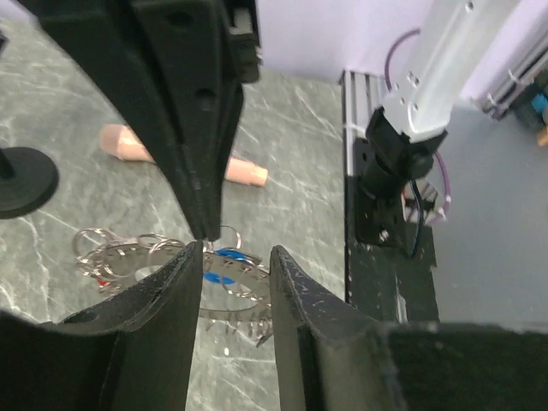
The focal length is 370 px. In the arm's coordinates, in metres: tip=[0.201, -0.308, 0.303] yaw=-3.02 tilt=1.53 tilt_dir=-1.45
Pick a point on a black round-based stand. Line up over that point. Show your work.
Black round-based stand: pixel (2, 197)
Where the gripper would land: (214, 391)
Offset right in the picture ≈ -0.277 m
Offset up in the picture ≈ 0.204 m
Picture right, in the arm's axes = (cos(yaw), sin(yaw)) = (cos(-3.02), sin(-3.02)) = (-0.993, -0.121)
Picture up, in the arm's axes = (-sin(yaw), cos(yaw)) = (0.121, -0.993)
Move = offset right × picture right + offset up × picture up = -0.277 × (-0.993, -0.121) + 0.204 × (0.121, -0.993) = (0.300, -0.169) m
Goal = tip + move = (0.201, -0.308) + (0.300, -0.169) = (0.501, -0.477) m
Length of the move = √(0.300² + (-0.169)²) = 0.344 m
Lined up already (within 0.02 m)? 0.344 ≥ 0.02, so no
